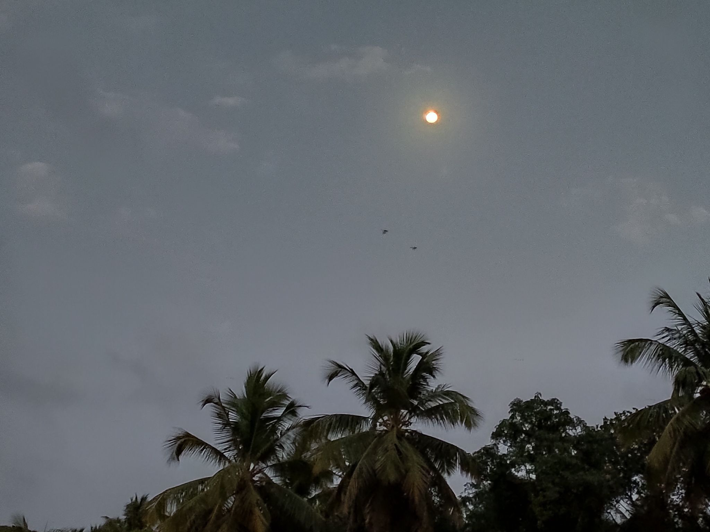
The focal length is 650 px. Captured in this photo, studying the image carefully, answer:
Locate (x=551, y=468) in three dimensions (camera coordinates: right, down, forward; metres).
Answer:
(7.11, 7.31, 23.34)

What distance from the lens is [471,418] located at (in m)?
19.8

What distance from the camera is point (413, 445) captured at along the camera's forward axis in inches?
802

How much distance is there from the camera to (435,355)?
2125 centimetres

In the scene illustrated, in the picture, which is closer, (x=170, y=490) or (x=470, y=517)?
(x=170, y=490)

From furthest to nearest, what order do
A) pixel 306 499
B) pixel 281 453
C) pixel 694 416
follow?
pixel 306 499 > pixel 281 453 > pixel 694 416

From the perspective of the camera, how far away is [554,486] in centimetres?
2292

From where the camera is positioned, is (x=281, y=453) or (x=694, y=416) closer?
(x=694, y=416)

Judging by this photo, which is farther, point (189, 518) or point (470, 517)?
point (470, 517)

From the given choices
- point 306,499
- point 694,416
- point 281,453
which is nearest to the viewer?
point 694,416

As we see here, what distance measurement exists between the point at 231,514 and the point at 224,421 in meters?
3.20

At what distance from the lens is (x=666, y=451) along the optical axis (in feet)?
59.6

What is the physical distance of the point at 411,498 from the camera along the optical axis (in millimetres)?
18391

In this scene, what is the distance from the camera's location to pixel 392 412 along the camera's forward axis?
20562 mm

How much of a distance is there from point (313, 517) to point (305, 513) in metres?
0.31

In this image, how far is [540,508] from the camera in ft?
75.7

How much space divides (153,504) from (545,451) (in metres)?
14.1

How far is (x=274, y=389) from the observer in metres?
22.5

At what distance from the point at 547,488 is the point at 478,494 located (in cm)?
334

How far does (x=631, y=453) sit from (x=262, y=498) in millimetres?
14264

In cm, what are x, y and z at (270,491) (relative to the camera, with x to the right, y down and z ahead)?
(-269, 719, 2056)

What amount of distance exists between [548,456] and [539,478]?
0.85 metres

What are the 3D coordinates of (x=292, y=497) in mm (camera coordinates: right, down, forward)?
(-1975, 7263, 20266)
